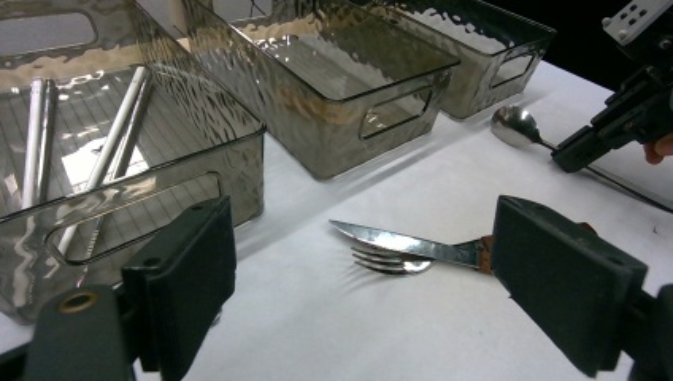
**Question:** i need the depth for the spot at (607, 188)
(in centimetres)
**Answer:** about 33.0 cm

**Question:** Range to the spot at (327, 227)? (in centimetres)
**Answer:** about 25.3 cm

**Question:** camera to the spoon seen at (515, 129) distance pls
(in centimetres)
**Answer:** about 35.2 cm

**Question:** How far does the spot at (434, 223) sit from the spot at (378, 232)? (in centimetres)
**Answer:** about 5.0 cm

**Question:** What's the depth of the spot at (472, 361) in this frame? (in centimetres)
**Answer:** about 19.7 cm

**Question:** For my depth test, please say which of the spot at (434, 223) and the spot at (619, 197) is the farther object.
**Answer:** the spot at (619, 197)

